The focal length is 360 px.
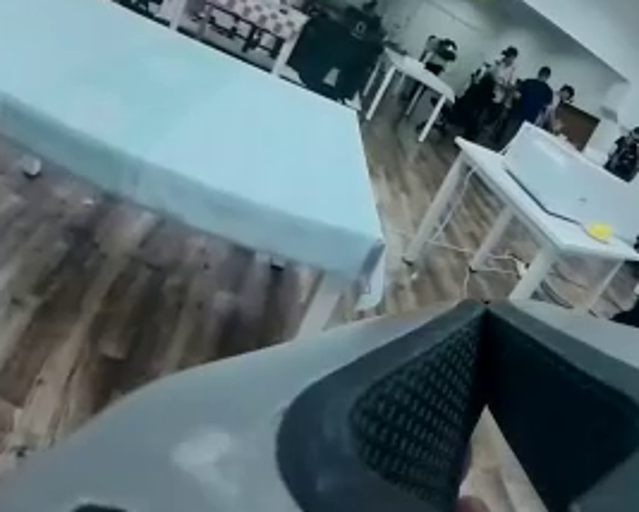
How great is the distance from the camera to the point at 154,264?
143.3 cm

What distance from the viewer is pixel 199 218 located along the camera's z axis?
0.652 metres

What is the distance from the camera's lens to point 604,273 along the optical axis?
1.323 metres

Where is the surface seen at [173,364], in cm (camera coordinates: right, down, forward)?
(-43.8, 32.9, 118.7)

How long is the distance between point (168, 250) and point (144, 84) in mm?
829

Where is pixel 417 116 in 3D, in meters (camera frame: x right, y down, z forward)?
(1.317, -1.968, 4.837)

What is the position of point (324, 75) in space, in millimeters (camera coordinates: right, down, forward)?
(-38, -1367, 2673)

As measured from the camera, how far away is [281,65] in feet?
9.382

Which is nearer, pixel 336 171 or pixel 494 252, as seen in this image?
pixel 336 171

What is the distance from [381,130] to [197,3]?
214.9 centimetres

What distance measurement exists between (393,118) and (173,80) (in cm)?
389.5

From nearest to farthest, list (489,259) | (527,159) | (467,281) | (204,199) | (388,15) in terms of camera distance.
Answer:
(204,199), (527,159), (467,281), (489,259), (388,15)

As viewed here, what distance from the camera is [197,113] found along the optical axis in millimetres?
782

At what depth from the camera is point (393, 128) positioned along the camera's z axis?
399.4 cm

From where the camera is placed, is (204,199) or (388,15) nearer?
(204,199)

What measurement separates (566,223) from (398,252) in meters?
1.016

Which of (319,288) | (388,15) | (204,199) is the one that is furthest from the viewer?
(388,15)

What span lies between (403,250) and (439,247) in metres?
0.313

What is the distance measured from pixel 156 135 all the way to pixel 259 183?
203 millimetres

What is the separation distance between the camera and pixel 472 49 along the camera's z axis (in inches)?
172.76

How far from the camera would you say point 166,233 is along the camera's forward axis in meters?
1.568

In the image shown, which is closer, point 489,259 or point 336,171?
point 336,171

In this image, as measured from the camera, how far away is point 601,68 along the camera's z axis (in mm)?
3421
